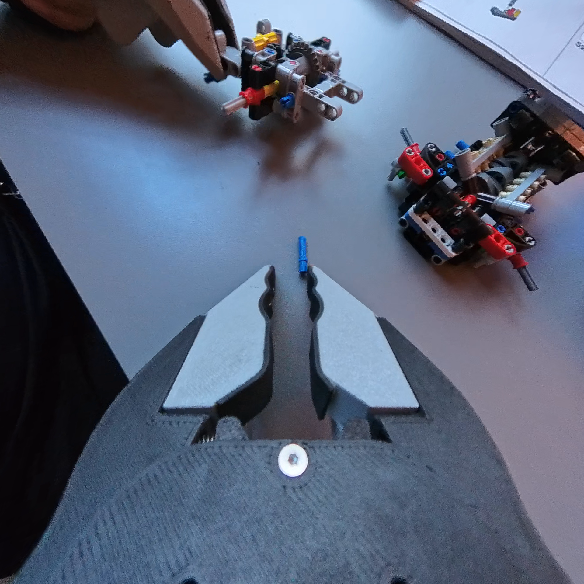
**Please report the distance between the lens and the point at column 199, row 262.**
The point at column 199, row 262 sits about 15.2 cm away.

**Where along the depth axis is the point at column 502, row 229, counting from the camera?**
Estimated at 14.4 cm.

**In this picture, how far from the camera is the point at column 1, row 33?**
Roughly 17.7 cm.

